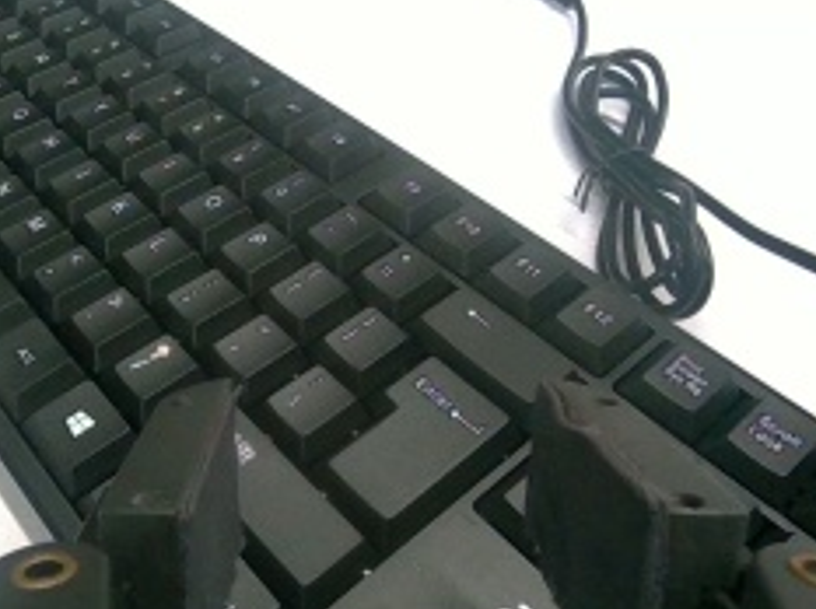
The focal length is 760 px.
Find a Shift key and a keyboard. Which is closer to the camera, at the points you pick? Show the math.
Shift key: at (446, 435), depth ≈ 14.5 cm
Keyboard: at (141, 229), depth ≈ 18.5 cm
Depths: 14.5 < 18.5
Answer: Shift key
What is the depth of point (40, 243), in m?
0.183
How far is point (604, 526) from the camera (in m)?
0.079
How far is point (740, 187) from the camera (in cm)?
22.4
